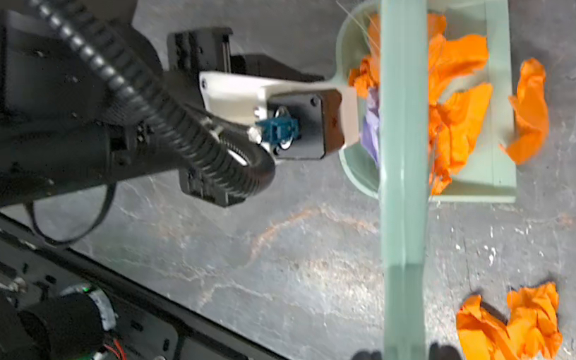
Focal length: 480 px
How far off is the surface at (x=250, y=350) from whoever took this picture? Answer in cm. 45.8 centimetres
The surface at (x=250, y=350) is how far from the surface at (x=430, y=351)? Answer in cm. 38.6 centimetres
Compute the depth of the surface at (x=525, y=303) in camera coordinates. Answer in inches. 13.1 inches
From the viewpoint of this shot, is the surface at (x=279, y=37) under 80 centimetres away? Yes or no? yes
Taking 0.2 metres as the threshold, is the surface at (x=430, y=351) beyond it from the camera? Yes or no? no
